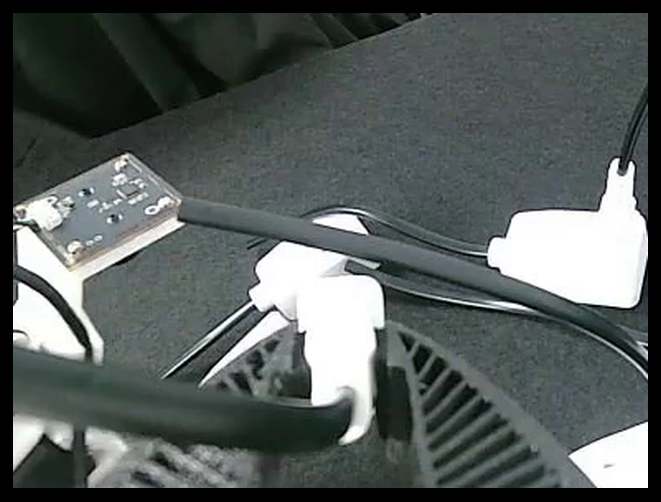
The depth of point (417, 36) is 15.6 in.
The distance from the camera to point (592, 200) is 11.2 in.
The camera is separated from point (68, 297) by 8.7 in.
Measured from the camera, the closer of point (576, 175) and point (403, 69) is point (576, 175).
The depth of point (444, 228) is 12.3 in.
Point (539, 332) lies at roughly 10.3 in from the camera.
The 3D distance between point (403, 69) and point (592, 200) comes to 5.6 in.
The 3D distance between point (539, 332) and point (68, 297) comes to 6.1 in.
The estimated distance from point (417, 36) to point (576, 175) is 5.5 in.
